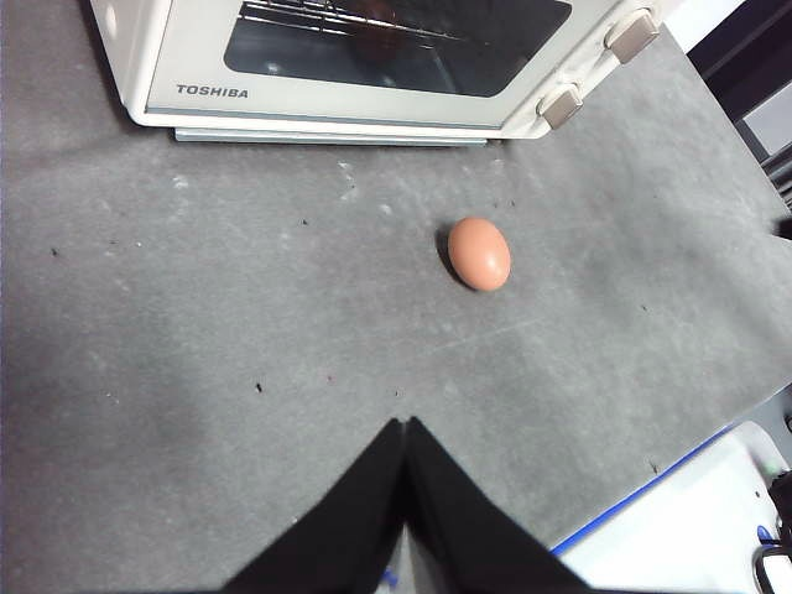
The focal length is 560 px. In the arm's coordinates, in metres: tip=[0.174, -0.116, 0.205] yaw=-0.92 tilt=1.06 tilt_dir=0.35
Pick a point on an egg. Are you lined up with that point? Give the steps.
Egg: at (479, 254)
Spot straight below the gripper: (215, 577)
Offset right in the image ≈ 0.143 m
Offset up in the image ≈ 0.222 m
Image right, in the arm's axes = (cos(yaw), sin(yaw)) = (cos(-0.92), sin(-0.92)) = (0.606, -0.796)
Image up, in the arm's axes = (-sin(yaw), cos(yaw)) = (0.796, 0.606)
Move = offset right · image right + offset up · image up = 0.143 · (0.606, -0.796) + 0.222 · (0.796, 0.606) = (0.263, 0.021) m
New position = tip + move = (0.174, -0.116) + (0.263, 0.021) = (0.437, -0.095) m
Length of the move = √(0.263² + 0.021²) = 0.264 m
Lined up (within 0.02 m)? 0.264 ≥ 0.02, so no
